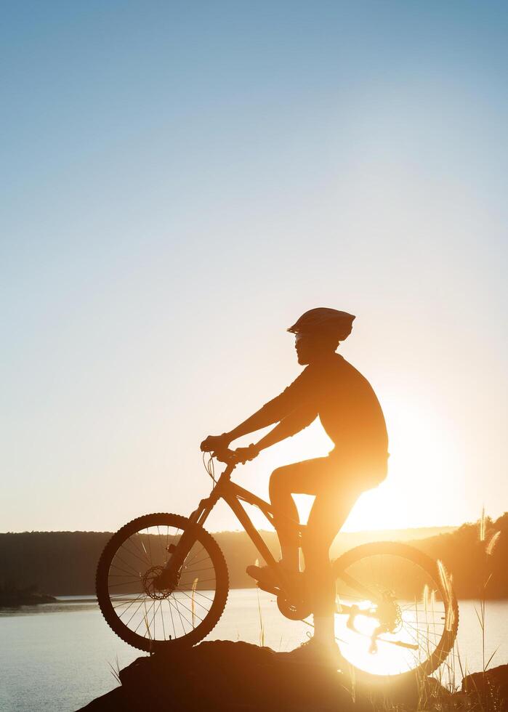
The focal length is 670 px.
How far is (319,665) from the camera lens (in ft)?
17.3

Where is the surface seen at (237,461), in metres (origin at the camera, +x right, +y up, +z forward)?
(-0.15, -0.92, 5.83)

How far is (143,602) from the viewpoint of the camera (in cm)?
568

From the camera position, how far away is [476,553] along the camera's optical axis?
6398 mm

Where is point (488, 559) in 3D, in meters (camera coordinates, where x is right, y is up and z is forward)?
(2.02, -1.75, 5.75)

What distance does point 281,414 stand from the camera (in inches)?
215

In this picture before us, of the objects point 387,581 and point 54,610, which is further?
point 54,610

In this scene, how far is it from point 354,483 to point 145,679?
222 centimetres

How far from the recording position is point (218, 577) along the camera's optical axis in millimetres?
5641

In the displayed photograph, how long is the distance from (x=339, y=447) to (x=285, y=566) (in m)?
1.15

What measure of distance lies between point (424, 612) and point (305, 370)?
2378 millimetres

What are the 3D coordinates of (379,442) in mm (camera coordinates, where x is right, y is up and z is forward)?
(1022, -700, 5426)

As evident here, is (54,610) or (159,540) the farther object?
(54,610)

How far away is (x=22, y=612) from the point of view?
62.8m

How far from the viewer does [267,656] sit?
5.34 meters

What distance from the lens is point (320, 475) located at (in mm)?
5488

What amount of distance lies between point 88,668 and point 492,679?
20.0m

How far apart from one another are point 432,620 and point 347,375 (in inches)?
91.1

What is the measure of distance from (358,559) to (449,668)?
1.13 m

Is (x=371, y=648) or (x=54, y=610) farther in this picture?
(x=54, y=610)

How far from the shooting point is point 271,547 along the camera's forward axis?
19.0ft
